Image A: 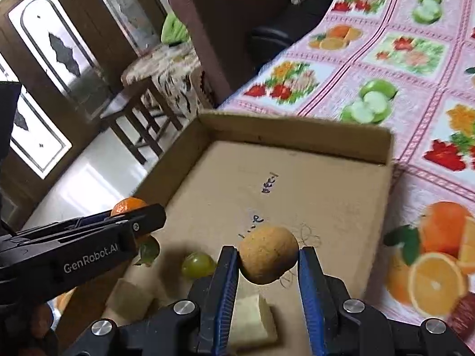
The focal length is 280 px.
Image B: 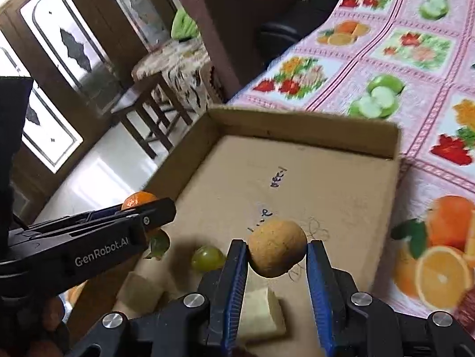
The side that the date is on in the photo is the right.
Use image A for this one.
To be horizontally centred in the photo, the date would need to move left.
